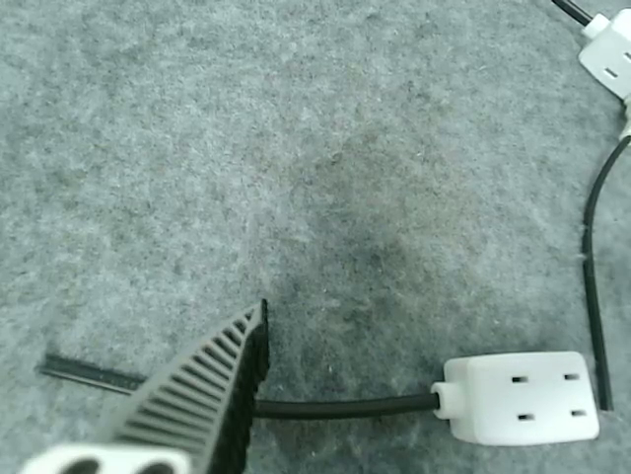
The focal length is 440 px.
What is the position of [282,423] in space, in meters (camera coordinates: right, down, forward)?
(-0.010, 0.061, 0.147)

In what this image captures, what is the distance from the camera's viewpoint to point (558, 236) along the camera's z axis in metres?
0.200

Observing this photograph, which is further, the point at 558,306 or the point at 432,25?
the point at 432,25

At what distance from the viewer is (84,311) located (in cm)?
14.3

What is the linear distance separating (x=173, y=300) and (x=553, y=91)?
0.211 metres

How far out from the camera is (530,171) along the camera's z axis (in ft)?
0.682

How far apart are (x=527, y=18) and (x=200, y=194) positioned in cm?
20.4

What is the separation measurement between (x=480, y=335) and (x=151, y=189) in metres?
0.137

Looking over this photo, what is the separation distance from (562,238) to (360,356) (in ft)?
0.365

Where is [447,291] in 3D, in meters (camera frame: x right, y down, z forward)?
(0.053, 0.021, 0.177)

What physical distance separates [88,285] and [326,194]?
0.091 meters

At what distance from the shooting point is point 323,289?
6.48 inches

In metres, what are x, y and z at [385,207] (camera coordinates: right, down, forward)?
(0.030, -0.012, 0.182)

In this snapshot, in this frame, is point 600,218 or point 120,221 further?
point 600,218

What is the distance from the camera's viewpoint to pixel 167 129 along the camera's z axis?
0.556ft

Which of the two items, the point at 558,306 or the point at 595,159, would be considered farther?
the point at 595,159

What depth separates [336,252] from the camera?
171 millimetres

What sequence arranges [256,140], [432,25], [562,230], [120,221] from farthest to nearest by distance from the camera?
1. [432,25]
2. [562,230]
3. [256,140]
4. [120,221]

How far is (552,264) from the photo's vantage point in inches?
7.65

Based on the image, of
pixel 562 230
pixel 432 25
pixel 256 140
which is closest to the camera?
pixel 256 140

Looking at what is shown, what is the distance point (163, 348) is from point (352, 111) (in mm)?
122

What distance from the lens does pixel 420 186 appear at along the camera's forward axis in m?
0.190

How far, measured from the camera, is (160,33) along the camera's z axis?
18.1 centimetres
